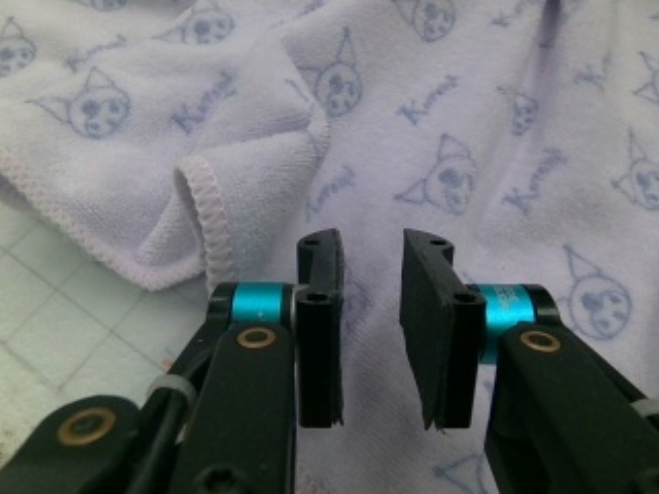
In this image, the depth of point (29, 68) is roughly 18 cm.
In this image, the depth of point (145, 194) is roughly 13 cm.
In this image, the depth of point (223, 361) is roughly 6 cm.
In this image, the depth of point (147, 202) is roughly 13 cm.
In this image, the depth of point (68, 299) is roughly 13 cm.
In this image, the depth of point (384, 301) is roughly 13 cm.
